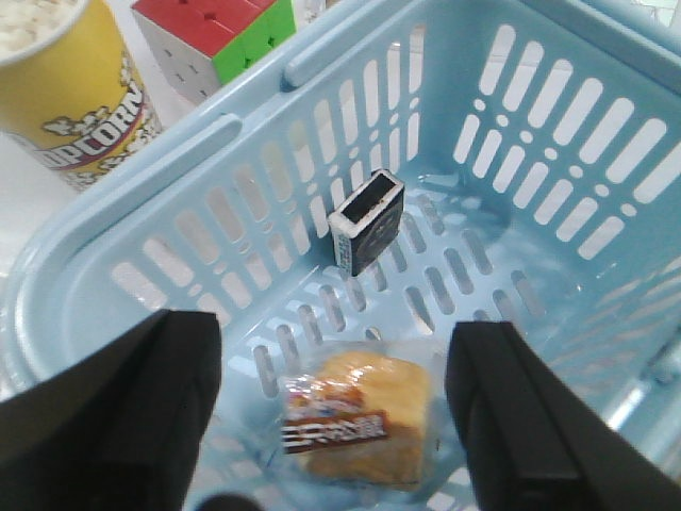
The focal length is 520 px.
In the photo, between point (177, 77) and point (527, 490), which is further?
point (177, 77)

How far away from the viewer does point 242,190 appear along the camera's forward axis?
0.924 feet

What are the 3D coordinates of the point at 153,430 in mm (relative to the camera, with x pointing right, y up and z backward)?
(-28, -29, -77)

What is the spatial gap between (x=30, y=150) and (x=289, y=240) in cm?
18.7

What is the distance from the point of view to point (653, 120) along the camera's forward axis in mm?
275

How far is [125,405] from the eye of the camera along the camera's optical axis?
0.270ft

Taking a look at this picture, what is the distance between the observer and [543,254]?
0.396 metres

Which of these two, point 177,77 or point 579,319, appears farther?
point 177,77

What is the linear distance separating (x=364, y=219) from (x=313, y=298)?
0.089 metres

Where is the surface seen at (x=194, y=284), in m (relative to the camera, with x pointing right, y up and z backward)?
(-0.086, -0.031, -0.304)

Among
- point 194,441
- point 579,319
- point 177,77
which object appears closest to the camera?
point 194,441

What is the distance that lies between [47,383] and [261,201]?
0.226 m

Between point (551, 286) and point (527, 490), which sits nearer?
point (527, 490)

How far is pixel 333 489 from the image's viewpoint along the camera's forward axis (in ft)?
1.089

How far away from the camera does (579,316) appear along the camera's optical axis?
36.9 centimetres

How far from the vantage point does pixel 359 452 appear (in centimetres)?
29.6

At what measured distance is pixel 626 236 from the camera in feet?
1.077

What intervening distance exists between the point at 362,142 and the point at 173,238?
14.0 centimetres

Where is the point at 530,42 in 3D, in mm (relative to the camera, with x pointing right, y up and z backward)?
(106, 106, -294)

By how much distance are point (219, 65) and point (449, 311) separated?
0.250m

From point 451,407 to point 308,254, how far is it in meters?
0.284

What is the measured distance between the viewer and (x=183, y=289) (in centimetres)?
29.9

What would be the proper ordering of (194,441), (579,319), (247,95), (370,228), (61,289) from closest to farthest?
1. (194,441)
2. (61,289)
3. (247,95)
4. (370,228)
5. (579,319)
